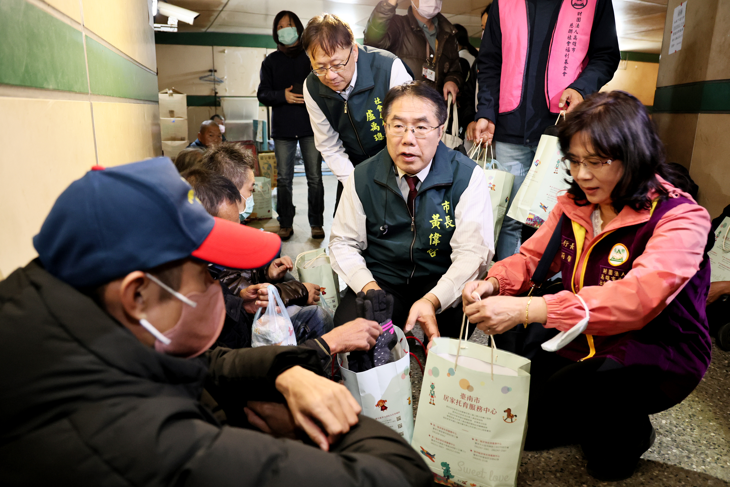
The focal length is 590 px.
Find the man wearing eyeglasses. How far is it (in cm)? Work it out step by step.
Position in the image: (415, 220)
Edges: (408, 329), (417, 82)
Span in the image = sqrt((417 - 408)^2 + (329 - 82)^2) = 247 px
Actual span ≈ 74.9 cm
Depth = focal length * actual span / span in the image = 590 * 74.9 / 247 = 178.9 cm
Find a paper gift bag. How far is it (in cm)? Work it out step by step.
Position in the image: (385, 389)
Edges: (385, 332), (408, 442)
Span in the image = sqrt((408 - 385)^2 + (442 - 332)^2) = 112 px
Actual span ≈ 24.7 cm
Depth = focal length * actual span / span in the image = 590 * 24.7 / 112 = 130.1 cm
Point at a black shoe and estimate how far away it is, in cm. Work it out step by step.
Position in the image: (619, 466)
Edges: (595, 478), (655, 439)
Span in the image = sqrt((655 - 595)^2 + (478 - 439)^2) = 72 px
Actual span ≈ 17.1 cm
Depth = focal length * actual span / span in the image = 590 * 17.1 / 72 = 140.1 cm
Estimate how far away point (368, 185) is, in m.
1.844
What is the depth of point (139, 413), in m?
0.747
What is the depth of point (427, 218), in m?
1.773
